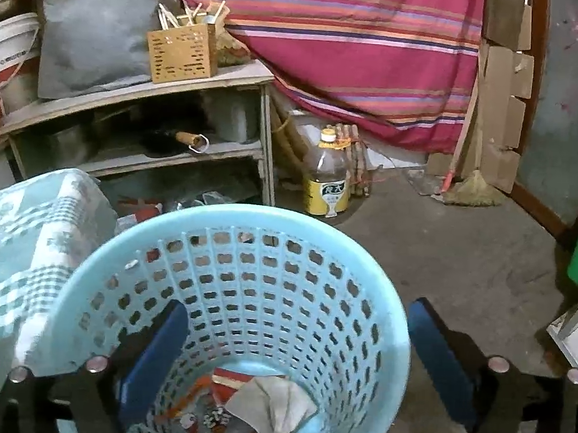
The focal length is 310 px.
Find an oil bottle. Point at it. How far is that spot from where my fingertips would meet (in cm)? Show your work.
Where the fingertips would meet: pixel (298, 300), depth ≈ 12.9 cm
Oil bottle: pixel (326, 190), depth ≈ 102.1 cm
Forward = object depth - fingertip depth = 102.1 - 12.9 = 89.2 cm
Right of the fingertips ≈ 10.1 cm
Down from the fingertips ≈ -11.9 cm
Straight-line distance = √(forward² + right² + down²) = √(89.2² + 10.1² + (-11.9)²) = 90.6 cm
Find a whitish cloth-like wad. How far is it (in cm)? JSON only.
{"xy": [274, 404], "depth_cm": 30.6}
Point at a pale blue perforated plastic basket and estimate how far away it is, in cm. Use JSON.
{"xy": [279, 293], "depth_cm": 31.6}
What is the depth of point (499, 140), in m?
1.232
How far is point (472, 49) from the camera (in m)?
1.072
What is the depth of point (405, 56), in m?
1.027
